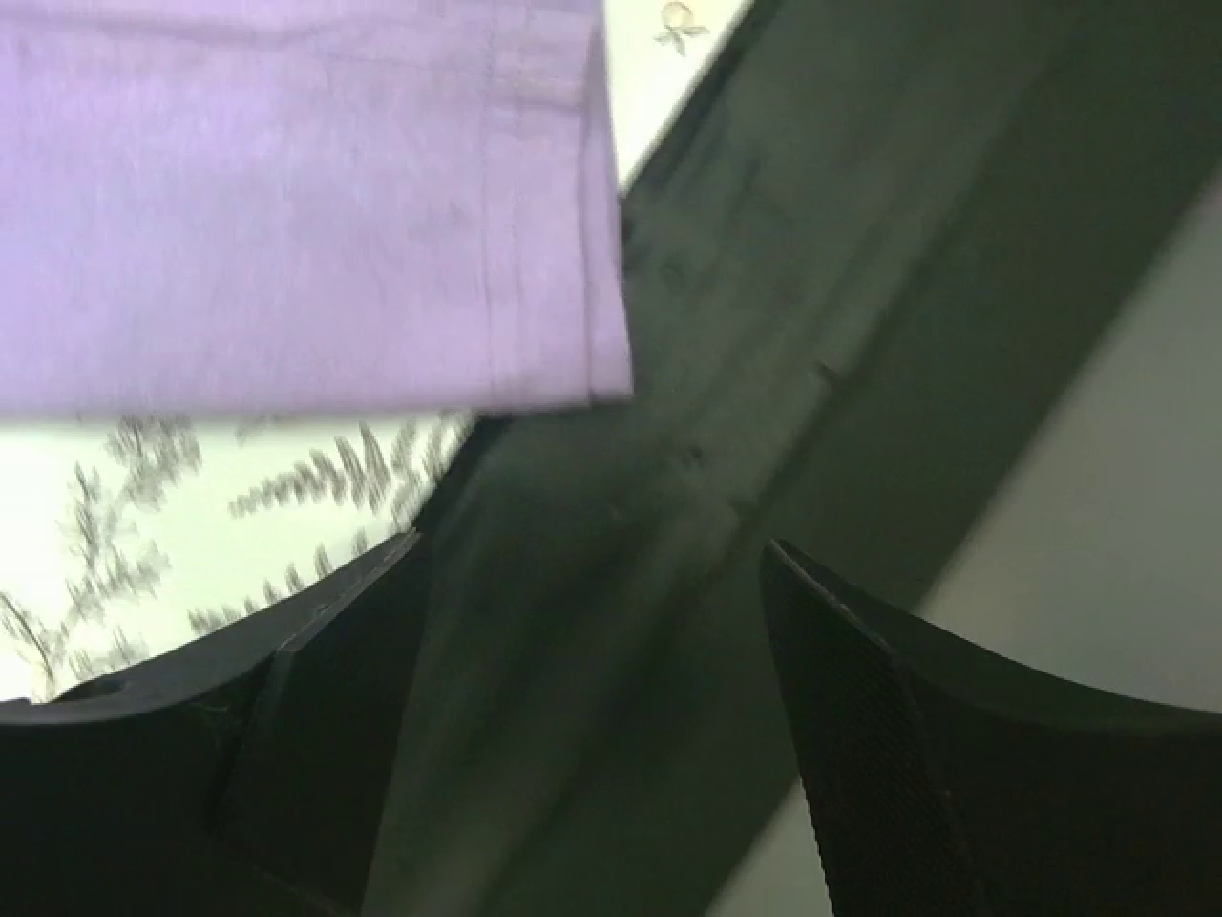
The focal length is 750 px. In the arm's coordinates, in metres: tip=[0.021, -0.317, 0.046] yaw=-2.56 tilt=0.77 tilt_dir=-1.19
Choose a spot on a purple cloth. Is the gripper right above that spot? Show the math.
Purple cloth: pixel (277, 205)
Going straight down, the gripper lands at: (569, 529)
Offset right in the image: about -0.062 m
Offset up in the image: about 0.071 m
Image right, in the arm's axes = (cos(yaw), sin(yaw)) = (cos(-2.56), sin(-2.56)) = (-0.836, -0.549)
Image up, in the arm's axes = (-sin(yaw), cos(yaw)) = (0.549, -0.836)
Move = offset right * image right + offset up * image up = -0.062 * (-0.836, -0.549) + 0.071 * (0.549, -0.836) = (0.091, -0.025) m
New position = tip + move = (0.021, -0.317) + (0.091, -0.025) = (0.112, -0.342) m
Length of the move = sqrt(0.091^2 + (-0.025)^2) = 0.094 m
Lined up (within 0.02 m)? 0.094 >= 0.02, so no
